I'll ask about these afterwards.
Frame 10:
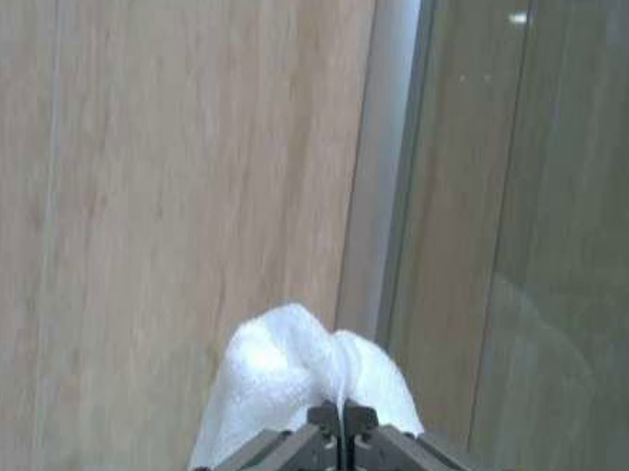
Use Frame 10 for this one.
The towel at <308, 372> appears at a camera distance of 19.3 cm.
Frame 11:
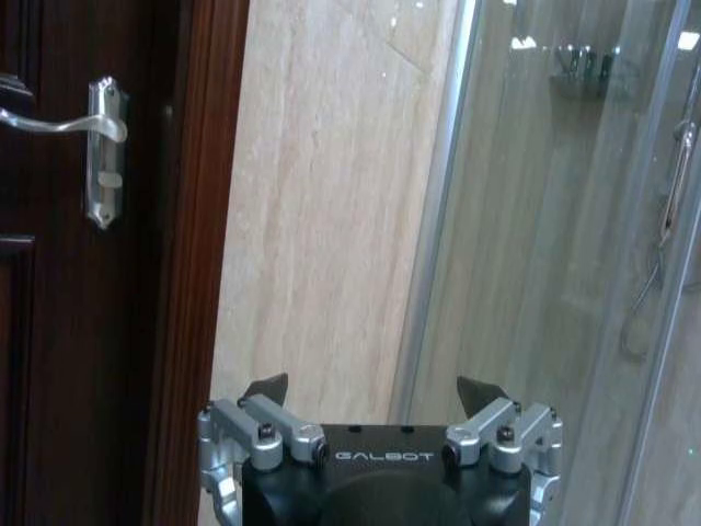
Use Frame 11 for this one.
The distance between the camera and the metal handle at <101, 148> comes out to 44.4 cm.
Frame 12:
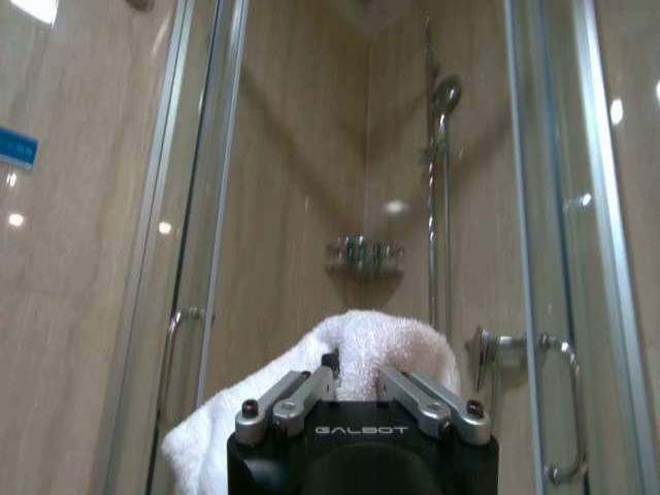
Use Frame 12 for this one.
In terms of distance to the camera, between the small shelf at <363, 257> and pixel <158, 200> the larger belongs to the small shelf at <363, 257>.
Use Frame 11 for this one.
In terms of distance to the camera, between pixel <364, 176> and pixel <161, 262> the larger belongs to pixel <364, 176>.
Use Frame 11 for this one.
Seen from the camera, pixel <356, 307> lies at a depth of 71.7 cm.
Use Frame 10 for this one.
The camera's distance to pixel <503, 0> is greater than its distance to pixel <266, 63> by 7.1 cm.
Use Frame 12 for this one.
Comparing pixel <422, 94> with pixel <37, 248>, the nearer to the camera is pixel <37, 248>.
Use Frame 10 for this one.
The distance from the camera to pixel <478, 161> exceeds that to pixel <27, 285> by 16.3 cm.
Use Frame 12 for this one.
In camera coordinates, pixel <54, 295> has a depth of 75.5 cm.
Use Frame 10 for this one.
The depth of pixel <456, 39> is 35.7 cm.
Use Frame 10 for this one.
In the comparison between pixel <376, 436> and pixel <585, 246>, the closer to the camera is pixel <376, 436>.
